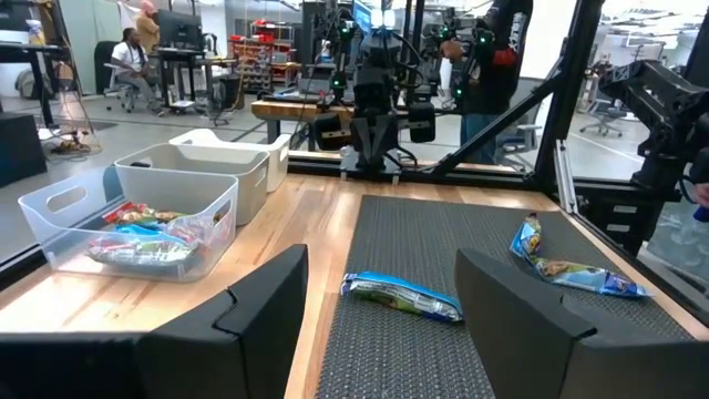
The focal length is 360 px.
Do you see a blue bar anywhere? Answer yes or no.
Yes
